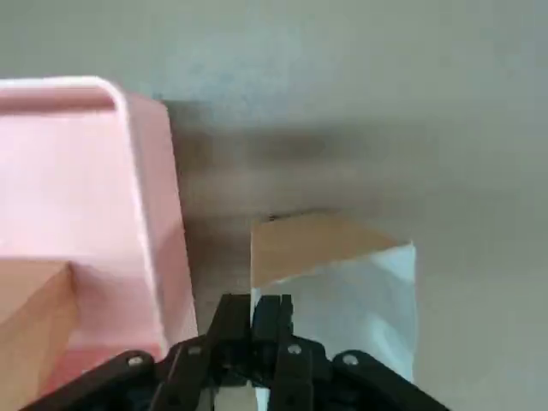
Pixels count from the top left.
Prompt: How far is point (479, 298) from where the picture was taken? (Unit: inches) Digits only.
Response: 12

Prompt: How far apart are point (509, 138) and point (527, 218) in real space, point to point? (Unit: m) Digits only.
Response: 0.08

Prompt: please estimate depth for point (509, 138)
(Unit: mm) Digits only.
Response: 265

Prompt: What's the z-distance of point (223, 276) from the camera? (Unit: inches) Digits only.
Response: 12

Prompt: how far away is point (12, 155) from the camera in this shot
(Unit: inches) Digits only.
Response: 10

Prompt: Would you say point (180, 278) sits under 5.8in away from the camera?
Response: nope

